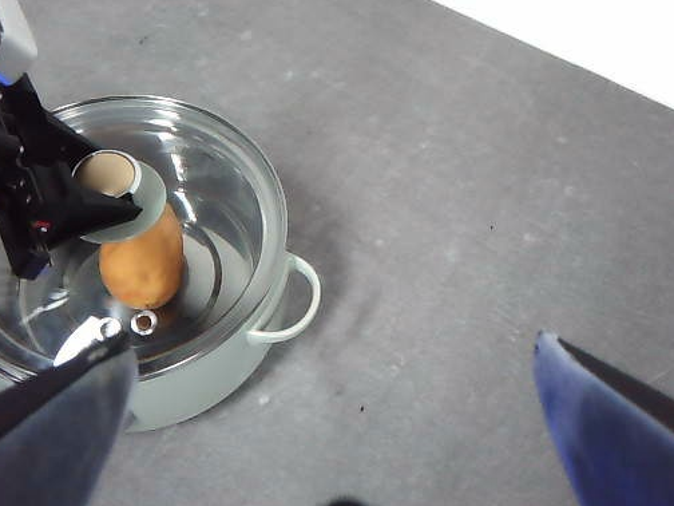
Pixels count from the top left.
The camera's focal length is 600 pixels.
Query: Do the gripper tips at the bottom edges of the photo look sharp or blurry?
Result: Blurry
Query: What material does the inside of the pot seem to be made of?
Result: Shiny metal
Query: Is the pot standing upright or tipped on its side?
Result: Upright
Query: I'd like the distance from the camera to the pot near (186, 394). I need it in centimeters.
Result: 43.5cm
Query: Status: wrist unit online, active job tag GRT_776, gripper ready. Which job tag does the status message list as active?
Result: The active job tag is GRT_776.
